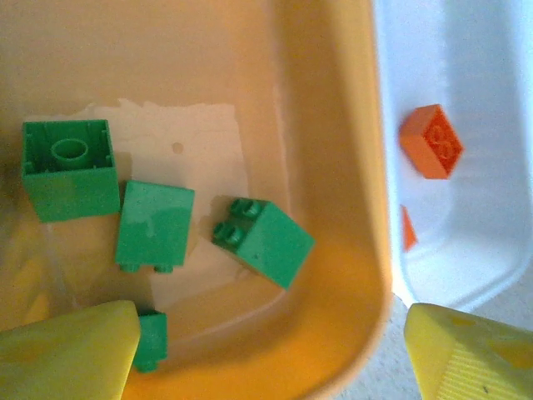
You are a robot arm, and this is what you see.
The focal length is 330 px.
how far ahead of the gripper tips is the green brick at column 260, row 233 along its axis Approximately 6.7 centimeters.
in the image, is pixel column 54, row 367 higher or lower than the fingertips In the image, pixel column 54, row 367 appears lower than the fingertips.
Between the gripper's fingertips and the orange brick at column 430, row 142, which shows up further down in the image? The gripper's fingertips are further down in the image.
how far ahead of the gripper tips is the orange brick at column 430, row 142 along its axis Approximately 15.6 centimeters.
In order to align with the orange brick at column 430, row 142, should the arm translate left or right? Right, judging by the image.
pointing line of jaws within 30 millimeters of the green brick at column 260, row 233 Yes
